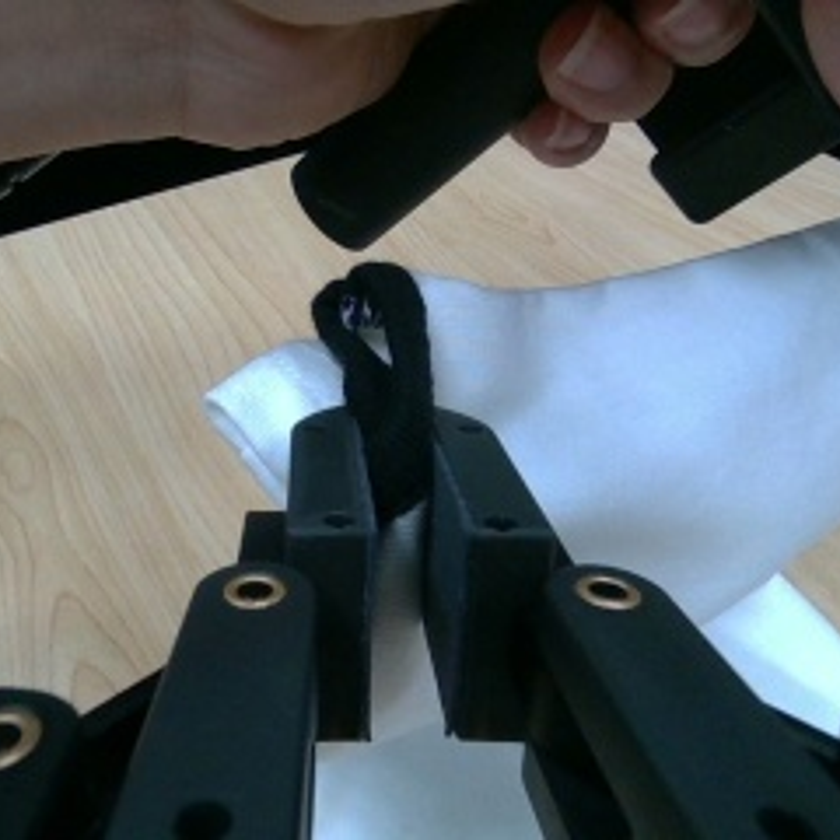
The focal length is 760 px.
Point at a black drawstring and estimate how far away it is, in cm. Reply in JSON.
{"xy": [369, 302], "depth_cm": 11.3}
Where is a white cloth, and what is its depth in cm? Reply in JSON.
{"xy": [708, 393], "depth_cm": 12.0}
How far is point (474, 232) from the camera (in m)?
0.404
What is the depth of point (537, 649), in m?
0.071
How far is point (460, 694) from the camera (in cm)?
7.6
